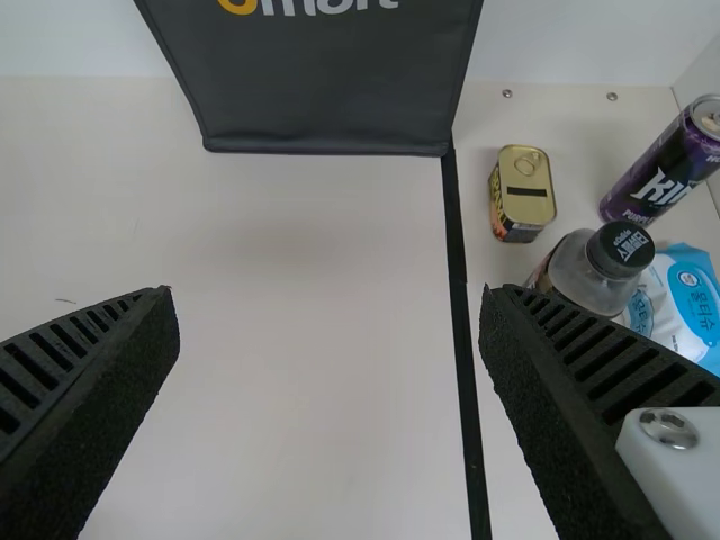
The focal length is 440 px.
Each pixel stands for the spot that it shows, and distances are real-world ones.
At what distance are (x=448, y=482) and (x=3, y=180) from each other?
23.62 inches

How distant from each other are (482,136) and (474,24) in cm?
18.0

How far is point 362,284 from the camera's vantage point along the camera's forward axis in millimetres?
472

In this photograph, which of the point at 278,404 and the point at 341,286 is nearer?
the point at 278,404

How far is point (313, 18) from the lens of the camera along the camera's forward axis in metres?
0.391

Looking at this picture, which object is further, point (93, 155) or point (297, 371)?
point (93, 155)

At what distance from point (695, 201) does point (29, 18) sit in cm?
82.5

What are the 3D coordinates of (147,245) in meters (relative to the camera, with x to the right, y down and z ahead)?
(-0.236, -0.026, 0.488)

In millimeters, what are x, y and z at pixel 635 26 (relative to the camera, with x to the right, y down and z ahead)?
(330, -293, 527)

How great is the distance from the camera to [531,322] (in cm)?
9.4

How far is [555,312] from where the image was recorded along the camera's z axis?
9.8 cm

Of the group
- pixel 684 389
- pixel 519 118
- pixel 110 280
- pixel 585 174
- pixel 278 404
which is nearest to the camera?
pixel 684 389

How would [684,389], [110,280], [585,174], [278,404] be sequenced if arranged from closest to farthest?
[684,389], [278,404], [110,280], [585,174]

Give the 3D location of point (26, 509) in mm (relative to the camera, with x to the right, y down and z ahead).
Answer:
(-47, 34, 61)

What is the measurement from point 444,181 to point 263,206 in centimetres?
21.6

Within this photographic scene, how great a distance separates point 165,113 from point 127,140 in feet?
0.196

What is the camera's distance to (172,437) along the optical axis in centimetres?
40.6

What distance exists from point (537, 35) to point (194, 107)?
0.419 m

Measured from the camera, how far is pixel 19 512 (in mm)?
62

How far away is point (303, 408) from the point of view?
0.418 meters

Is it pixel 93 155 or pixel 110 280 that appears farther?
pixel 93 155

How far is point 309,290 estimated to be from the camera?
0.468 metres

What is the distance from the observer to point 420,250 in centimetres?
49.0
